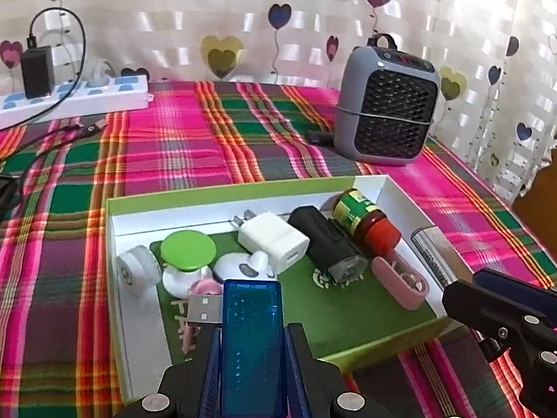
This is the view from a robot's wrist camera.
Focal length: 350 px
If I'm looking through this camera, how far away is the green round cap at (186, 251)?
20.5 centimetres
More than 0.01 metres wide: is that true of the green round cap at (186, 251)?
Yep
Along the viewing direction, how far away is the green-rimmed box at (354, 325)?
21.6 centimetres
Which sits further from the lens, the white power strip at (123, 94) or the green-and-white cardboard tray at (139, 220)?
The white power strip
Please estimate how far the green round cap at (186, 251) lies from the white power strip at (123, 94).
29.8 centimetres
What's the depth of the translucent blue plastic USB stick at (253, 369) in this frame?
10.9 centimetres
